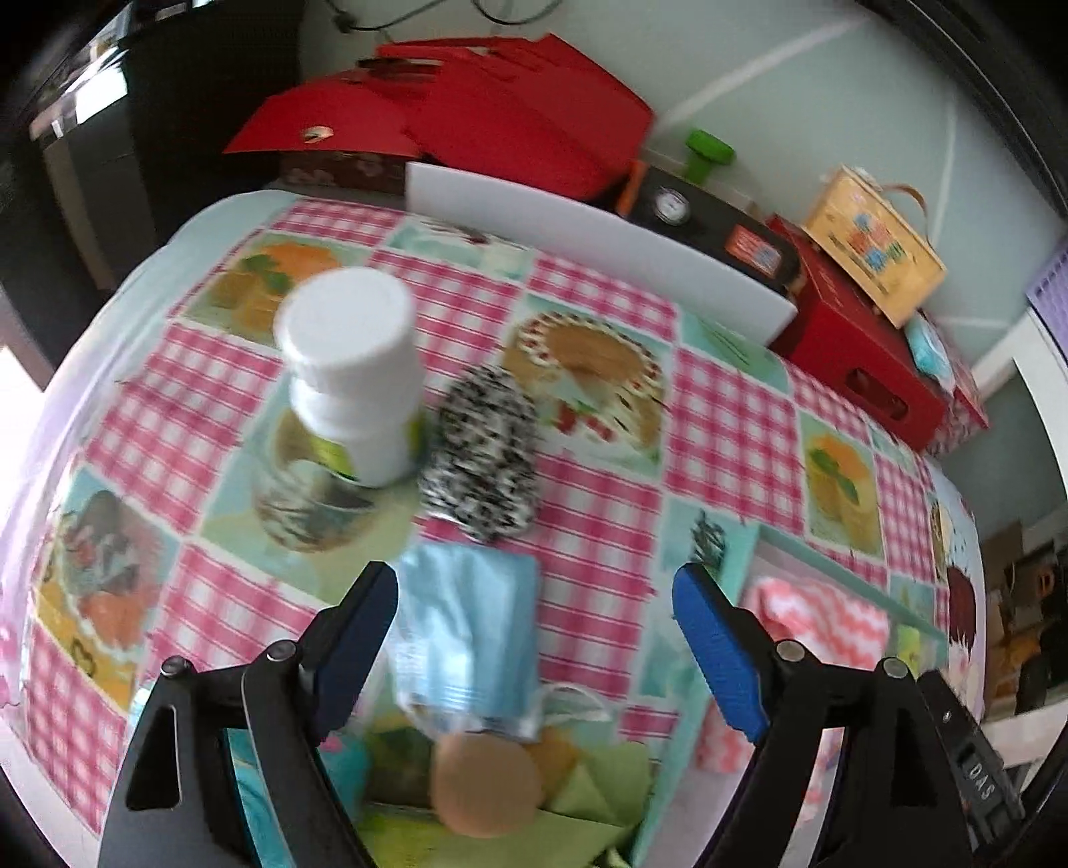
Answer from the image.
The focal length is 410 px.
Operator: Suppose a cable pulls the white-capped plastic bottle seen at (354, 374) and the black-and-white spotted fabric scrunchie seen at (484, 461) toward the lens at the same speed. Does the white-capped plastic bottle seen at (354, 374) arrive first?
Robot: yes
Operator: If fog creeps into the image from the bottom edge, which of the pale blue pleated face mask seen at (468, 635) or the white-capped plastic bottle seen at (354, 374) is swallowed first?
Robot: the pale blue pleated face mask
